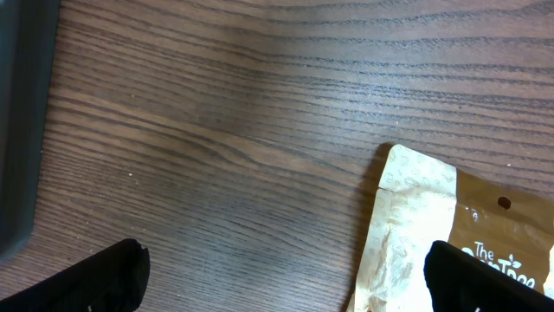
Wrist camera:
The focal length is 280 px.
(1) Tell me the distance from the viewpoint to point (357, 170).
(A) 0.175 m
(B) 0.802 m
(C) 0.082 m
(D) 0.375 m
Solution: A
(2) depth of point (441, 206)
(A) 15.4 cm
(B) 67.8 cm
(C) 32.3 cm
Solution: A
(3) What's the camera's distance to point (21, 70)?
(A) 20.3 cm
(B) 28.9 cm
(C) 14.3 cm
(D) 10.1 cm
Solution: C
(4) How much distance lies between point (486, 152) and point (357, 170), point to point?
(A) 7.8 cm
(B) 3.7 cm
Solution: A
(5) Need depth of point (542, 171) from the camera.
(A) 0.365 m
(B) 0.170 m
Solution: B
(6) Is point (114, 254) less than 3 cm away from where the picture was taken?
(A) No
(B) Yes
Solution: A
